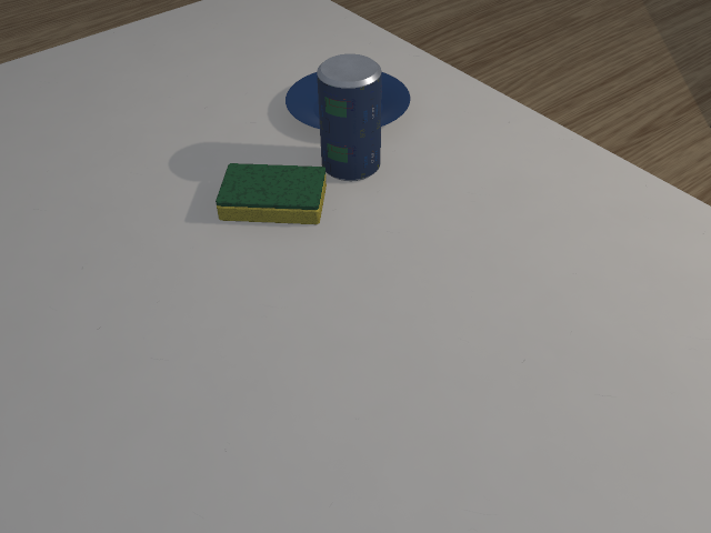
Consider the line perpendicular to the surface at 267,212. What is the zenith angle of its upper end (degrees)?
89°
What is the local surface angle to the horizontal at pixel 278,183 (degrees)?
0°
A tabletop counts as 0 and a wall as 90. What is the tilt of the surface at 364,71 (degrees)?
0°
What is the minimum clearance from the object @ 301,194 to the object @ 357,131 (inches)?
0.5 inches
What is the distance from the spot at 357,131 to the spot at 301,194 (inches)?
3.5 inches
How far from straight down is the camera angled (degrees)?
47°
